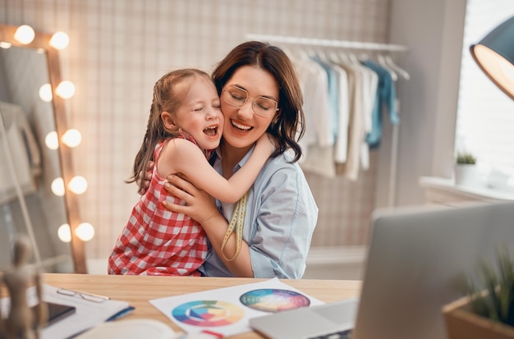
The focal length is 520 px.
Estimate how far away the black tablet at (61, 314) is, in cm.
92.4
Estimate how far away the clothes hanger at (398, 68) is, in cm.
358.2
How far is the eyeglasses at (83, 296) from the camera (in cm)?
103.9
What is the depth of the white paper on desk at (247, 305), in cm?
101.2
